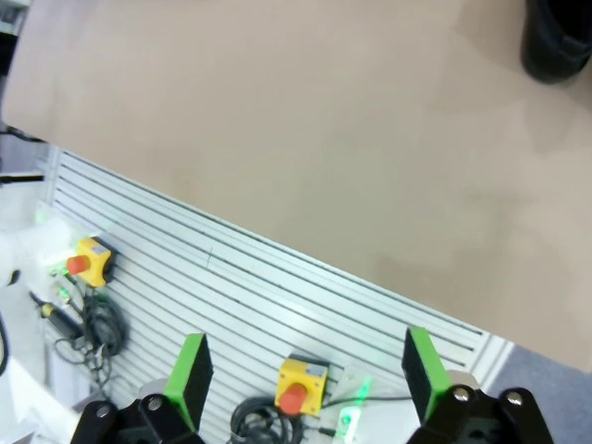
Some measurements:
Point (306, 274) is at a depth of 57.4 cm.
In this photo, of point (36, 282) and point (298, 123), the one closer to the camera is point (298, 123).
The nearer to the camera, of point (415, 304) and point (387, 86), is point (387, 86).
